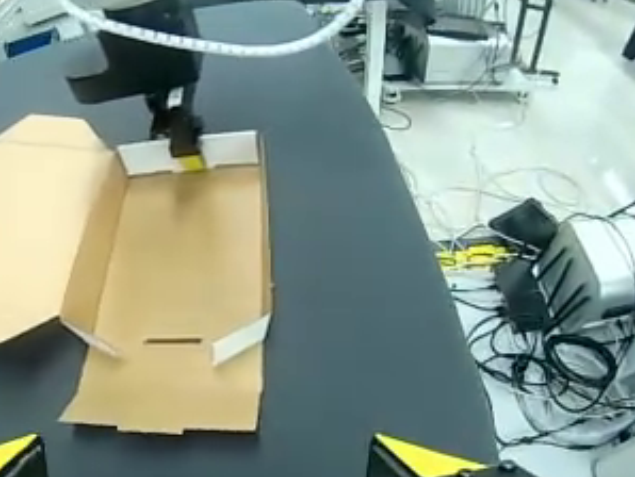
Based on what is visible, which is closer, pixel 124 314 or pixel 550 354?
pixel 124 314

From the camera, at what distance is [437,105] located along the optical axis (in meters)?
1.841

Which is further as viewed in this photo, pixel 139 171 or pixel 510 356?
pixel 510 356

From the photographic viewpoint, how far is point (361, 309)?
34.7 cm

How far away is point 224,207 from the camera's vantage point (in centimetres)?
40.8

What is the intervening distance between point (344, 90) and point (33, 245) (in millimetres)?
402

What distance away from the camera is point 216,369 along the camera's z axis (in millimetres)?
308

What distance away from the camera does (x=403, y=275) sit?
1.210ft

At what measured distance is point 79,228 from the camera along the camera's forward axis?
0.335m

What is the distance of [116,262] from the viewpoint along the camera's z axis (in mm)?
366

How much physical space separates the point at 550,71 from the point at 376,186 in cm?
219.9

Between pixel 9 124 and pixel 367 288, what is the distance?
1.830ft

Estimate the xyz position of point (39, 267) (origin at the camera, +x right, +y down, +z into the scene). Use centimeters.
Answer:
(-21.2, 1.9, 29.7)

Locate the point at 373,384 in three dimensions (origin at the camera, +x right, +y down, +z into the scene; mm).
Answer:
(43, 102, 308)

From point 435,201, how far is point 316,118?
3.459ft

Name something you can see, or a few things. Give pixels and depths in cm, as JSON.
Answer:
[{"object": "box", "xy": [186, 265], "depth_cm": 36.6}]

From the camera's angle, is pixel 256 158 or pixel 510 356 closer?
pixel 256 158

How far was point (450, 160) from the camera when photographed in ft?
5.293
